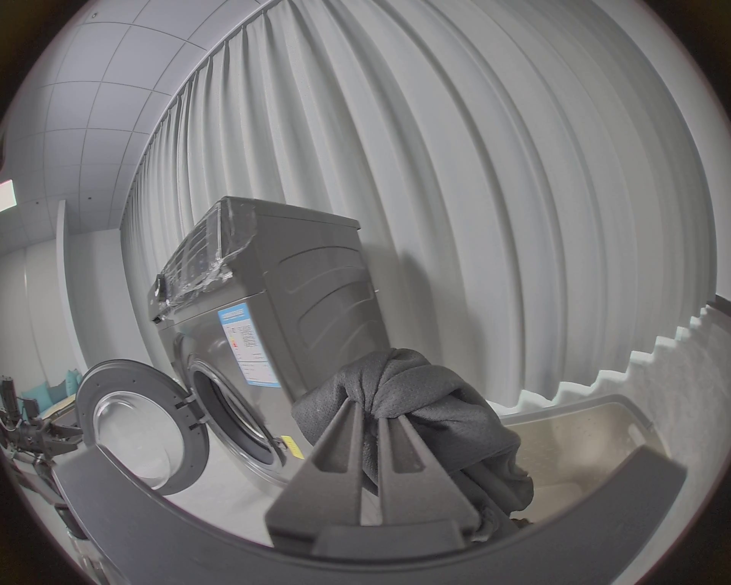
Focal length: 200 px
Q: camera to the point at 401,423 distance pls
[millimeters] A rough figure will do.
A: Roughly 70 mm from the viewpoint.
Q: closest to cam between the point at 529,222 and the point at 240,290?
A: The point at 240,290 is the nearer one.
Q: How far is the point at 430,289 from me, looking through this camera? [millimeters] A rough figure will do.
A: Roughly 646 mm.
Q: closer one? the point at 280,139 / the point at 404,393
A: The point at 404,393, by the look of it.
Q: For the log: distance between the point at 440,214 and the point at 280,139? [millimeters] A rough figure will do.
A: Somewhere around 744 mm.
